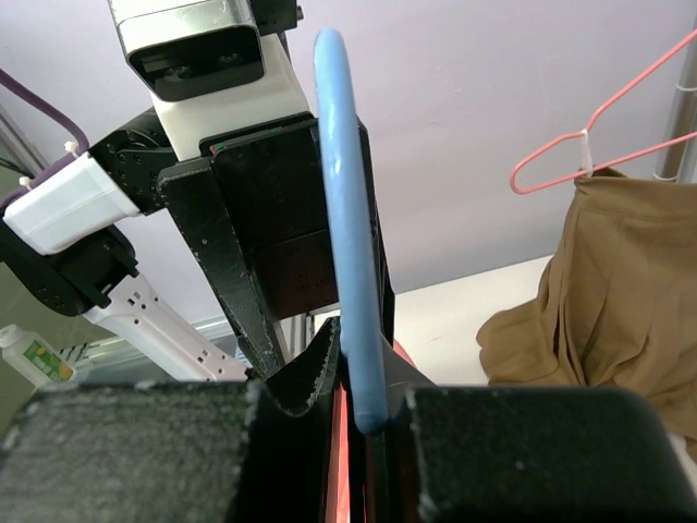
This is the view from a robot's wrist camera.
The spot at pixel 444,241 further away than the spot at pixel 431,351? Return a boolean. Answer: True
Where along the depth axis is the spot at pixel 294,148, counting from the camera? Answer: 0.171 m
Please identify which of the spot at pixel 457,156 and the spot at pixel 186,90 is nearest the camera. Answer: The spot at pixel 186,90
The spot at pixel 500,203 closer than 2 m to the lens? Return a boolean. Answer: True
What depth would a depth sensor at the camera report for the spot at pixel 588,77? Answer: 0.671 m
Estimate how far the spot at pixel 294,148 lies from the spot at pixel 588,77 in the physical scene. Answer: 0.688 m
